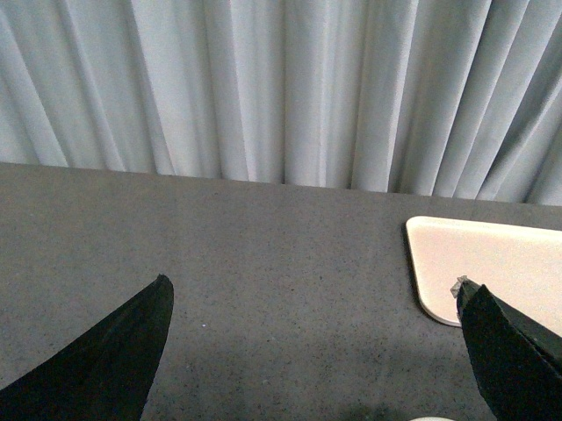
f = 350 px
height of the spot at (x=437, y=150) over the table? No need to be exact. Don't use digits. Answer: Ten centimetres.
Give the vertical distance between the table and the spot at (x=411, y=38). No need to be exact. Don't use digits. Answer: Twenty-seven centimetres.
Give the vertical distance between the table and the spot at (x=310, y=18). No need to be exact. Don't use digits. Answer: Thirty centimetres.
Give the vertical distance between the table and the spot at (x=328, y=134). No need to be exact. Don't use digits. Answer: Eleven centimetres.
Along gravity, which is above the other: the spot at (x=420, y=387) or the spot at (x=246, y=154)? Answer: The spot at (x=246, y=154).
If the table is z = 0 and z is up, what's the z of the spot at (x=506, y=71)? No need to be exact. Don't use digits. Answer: Twenty-three centimetres.
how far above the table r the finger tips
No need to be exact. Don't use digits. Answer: Twenty-four centimetres.
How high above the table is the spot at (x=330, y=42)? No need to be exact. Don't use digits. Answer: Twenty-six centimetres.
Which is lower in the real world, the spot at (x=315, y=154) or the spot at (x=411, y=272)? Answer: The spot at (x=411, y=272).
